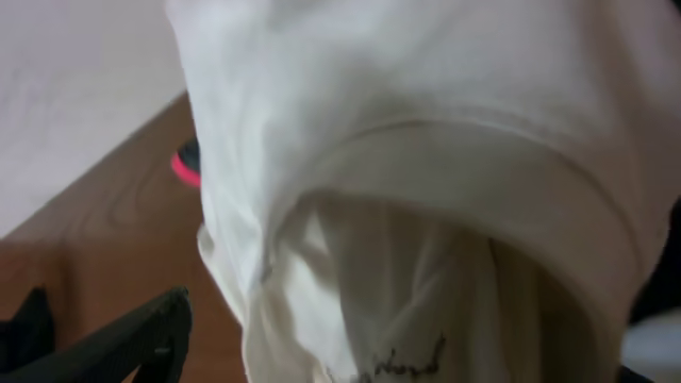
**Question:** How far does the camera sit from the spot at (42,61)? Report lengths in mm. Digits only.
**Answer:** 338

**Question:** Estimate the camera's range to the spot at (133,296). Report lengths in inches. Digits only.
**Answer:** 17

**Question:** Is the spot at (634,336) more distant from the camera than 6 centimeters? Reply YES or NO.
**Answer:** YES

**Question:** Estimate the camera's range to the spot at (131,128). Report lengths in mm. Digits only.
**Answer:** 483

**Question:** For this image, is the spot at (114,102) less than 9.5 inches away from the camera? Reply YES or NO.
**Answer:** NO

